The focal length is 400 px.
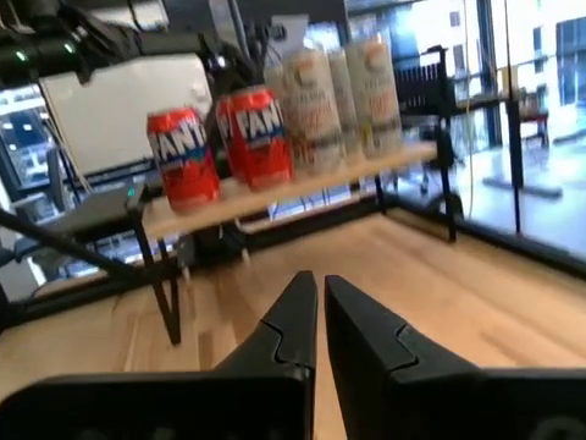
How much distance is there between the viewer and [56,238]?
64.0cm

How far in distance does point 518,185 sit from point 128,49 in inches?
126.10

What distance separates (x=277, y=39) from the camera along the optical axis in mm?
1407

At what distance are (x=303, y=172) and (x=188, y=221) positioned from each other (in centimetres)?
17.6

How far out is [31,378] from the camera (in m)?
0.48

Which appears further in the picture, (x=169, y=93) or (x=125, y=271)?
(x=169, y=93)

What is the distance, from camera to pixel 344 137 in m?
0.62

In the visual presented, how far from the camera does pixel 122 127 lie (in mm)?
3082

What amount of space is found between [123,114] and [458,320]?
3.18 m

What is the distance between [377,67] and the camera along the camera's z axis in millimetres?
508

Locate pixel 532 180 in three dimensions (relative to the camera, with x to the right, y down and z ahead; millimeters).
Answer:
(2024, -335, 3333)

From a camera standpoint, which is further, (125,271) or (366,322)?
(125,271)

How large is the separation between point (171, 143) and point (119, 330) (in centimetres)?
28.5

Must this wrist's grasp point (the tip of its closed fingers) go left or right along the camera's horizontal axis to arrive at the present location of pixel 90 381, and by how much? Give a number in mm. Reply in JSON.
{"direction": "left", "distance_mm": 28}

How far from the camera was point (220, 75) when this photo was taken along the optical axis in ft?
2.44

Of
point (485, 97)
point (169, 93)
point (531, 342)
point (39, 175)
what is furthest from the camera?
point (39, 175)

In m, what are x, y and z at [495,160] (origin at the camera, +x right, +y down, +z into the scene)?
(1.919, -0.563, 3.758)

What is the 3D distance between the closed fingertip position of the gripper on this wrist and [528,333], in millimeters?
340

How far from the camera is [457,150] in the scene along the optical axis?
12.973 feet

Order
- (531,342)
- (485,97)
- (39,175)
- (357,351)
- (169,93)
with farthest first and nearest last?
1. (39,175)
2. (169,93)
3. (485,97)
4. (531,342)
5. (357,351)

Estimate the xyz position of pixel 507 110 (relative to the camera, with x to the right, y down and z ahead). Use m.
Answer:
(1.491, -0.761, 2.750)

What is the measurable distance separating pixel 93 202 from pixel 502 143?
145.22 inches

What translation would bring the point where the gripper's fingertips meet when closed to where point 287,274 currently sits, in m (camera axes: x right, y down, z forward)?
(-0.018, 0.064, 0.499)

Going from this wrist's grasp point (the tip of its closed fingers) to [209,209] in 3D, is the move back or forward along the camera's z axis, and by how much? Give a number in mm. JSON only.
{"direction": "forward", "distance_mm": 366}

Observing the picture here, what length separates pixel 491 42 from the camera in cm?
415.3

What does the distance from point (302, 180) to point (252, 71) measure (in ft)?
1.08
